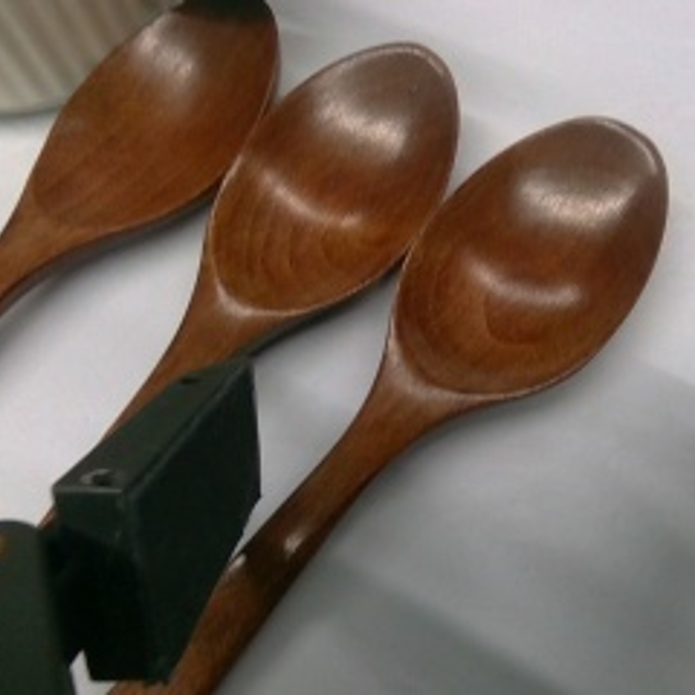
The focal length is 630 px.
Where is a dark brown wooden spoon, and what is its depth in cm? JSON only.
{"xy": [531, 262], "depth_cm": 12.2}
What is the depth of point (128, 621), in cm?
6.2
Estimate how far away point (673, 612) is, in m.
0.107
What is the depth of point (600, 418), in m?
0.121
